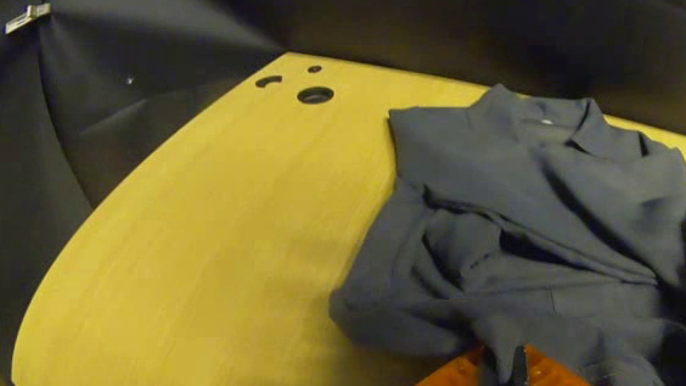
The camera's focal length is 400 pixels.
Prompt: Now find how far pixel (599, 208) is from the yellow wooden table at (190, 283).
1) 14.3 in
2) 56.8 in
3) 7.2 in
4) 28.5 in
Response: 1

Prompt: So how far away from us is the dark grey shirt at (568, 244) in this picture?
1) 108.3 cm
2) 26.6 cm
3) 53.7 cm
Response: 2

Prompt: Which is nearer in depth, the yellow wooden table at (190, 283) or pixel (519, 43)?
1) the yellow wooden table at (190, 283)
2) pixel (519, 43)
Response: 1

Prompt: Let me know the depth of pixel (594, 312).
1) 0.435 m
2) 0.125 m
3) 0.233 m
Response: 3

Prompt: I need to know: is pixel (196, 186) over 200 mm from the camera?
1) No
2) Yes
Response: 2

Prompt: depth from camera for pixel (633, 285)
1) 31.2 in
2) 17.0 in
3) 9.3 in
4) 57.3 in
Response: 3

